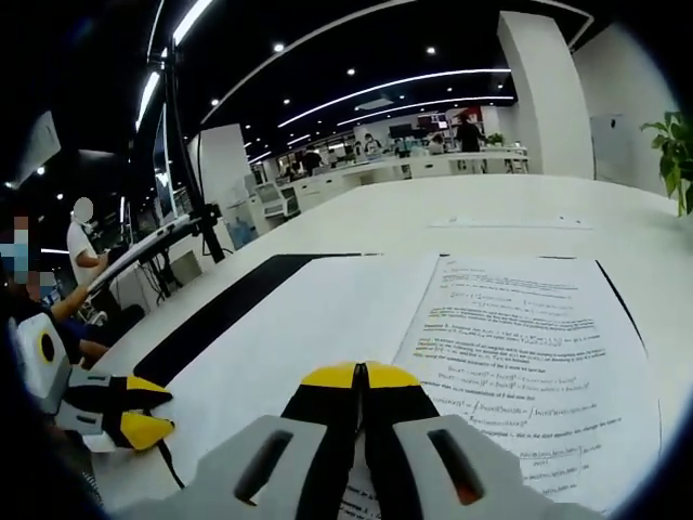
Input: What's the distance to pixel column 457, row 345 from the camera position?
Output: Depth: 12.6 cm.
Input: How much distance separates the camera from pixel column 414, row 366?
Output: It's 12.2 cm away.
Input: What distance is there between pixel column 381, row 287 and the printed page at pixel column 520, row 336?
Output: Somewhere around 13.0 cm.
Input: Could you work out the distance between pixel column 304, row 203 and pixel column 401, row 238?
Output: Looks like 259.8 cm.
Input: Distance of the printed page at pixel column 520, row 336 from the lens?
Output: 11.2 cm from the camera.
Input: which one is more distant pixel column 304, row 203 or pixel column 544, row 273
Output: Pixel column 304, row 203 is farther.
